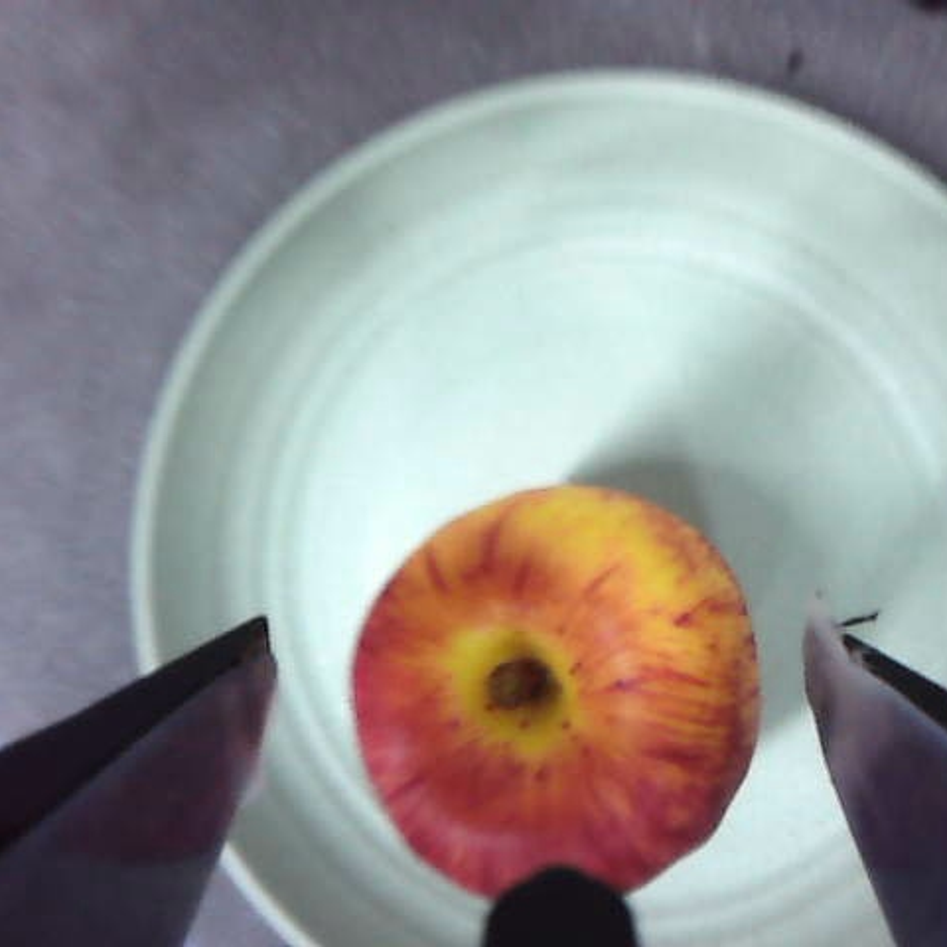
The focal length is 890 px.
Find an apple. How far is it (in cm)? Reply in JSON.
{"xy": [555, 679], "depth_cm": 13.9}
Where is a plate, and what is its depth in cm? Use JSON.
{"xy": [677, 291], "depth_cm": 19.5}
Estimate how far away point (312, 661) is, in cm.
20.4
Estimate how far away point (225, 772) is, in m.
0.11
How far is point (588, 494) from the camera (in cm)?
14.7
